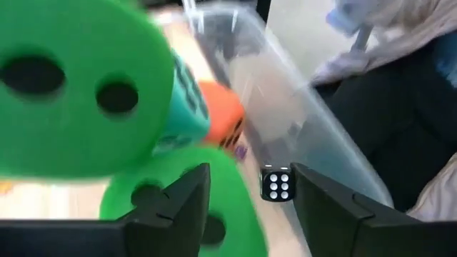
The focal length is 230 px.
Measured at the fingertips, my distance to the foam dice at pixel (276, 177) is 1.4 cm.
